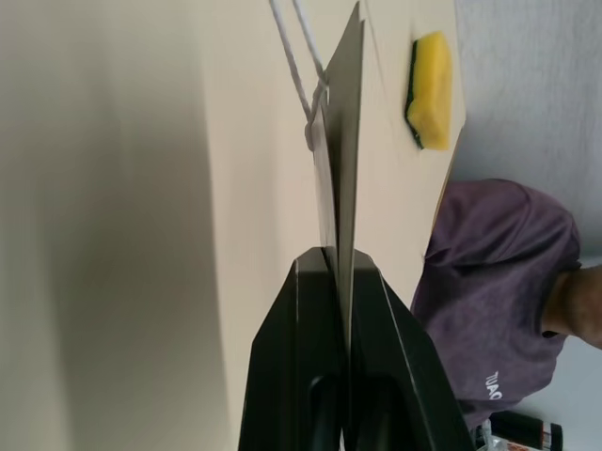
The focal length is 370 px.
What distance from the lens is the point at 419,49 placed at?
13.75 inches

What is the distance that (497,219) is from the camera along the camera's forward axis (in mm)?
720

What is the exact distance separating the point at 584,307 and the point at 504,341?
164 mm

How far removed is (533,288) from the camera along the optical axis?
0.777m

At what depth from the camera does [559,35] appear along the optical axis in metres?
0.597

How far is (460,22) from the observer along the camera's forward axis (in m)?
0.635

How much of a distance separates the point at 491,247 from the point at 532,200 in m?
0.129

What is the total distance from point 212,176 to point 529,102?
2.531 feet

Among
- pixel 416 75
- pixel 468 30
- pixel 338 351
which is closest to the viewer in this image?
pixel 338 351

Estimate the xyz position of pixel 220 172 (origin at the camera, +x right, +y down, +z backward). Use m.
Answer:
(-0.030, -0.021, -0.147)

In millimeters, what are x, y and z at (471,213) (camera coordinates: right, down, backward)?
(336, -22, -706)

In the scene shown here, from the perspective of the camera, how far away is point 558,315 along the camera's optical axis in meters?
0.777

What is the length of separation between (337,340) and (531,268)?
0.850m

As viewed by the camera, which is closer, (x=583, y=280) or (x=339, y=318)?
(x=339, y=318)

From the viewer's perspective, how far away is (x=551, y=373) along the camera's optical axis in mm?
836

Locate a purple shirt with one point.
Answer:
(499, 283)

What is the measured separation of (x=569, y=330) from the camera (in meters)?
0.771

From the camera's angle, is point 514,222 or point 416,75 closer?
point 416,75
